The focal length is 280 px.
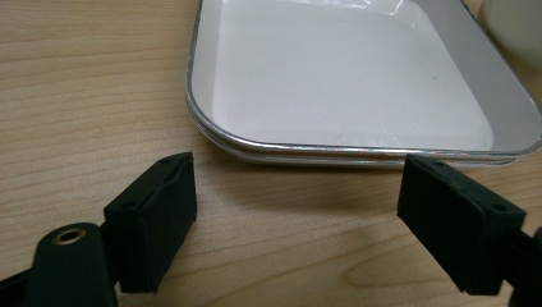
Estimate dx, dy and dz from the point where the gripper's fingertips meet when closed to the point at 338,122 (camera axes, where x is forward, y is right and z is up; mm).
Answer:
(13, 21, 22)

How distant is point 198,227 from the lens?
3.92 inches

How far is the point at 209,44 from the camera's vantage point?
0.134m

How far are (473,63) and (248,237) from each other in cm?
15.1

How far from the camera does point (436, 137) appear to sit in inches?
5.09

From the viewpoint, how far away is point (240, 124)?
0.118 metres

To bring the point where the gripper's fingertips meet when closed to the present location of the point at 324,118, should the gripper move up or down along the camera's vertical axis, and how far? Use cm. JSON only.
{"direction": "up", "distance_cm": 2.4}

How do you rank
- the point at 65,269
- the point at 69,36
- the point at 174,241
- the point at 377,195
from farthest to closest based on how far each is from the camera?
the point at 69,36 → the point at 377,195 → the point at 174,241 → the point at 65,269

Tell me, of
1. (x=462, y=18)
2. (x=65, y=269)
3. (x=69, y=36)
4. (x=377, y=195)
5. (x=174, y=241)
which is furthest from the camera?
(x=462, y=18)

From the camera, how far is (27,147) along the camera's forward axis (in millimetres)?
105

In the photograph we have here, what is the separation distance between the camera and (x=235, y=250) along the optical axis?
0.319 ft

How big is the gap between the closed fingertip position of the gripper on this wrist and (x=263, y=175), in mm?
13

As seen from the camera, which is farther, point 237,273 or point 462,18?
point 462,18

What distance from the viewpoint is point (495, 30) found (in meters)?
0.147

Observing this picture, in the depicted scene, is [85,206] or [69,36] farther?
[69,36]

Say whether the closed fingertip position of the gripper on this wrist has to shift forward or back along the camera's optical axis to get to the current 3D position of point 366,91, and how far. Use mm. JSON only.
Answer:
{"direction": "forward", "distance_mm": 26}

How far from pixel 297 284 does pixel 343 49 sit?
0.124 meters

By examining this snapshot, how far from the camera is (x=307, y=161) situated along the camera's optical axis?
0.100 m

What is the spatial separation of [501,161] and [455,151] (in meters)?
0.023

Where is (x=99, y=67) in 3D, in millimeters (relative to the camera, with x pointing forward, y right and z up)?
(131, -82, 41)

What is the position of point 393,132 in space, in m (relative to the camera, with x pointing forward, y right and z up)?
(0.128, 0.056, 0.010)

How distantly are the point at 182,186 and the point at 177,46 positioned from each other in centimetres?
9.7

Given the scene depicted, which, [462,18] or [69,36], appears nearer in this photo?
[69,36]

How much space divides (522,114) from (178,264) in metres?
0.158

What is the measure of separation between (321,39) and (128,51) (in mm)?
103

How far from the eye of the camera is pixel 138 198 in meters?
0.063

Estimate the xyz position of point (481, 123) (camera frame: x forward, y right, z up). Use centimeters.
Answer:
(13.7, 10.4, 1.5)
